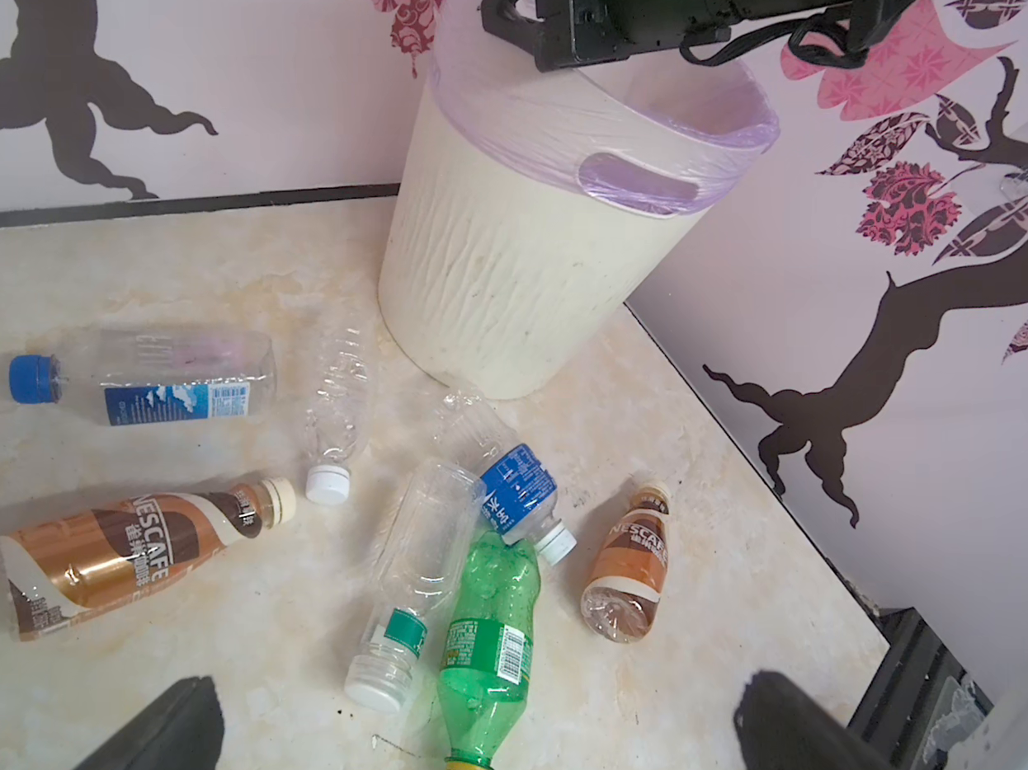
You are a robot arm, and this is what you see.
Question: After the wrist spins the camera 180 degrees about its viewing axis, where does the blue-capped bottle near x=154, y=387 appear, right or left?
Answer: Right

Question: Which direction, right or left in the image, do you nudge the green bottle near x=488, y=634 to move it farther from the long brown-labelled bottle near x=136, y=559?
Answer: Right

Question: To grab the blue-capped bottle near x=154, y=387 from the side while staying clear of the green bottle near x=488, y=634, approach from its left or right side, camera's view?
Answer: Left

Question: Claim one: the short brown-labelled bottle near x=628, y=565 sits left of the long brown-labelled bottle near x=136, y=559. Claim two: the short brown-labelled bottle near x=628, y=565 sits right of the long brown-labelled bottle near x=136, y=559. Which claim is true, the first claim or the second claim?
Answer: The second claim

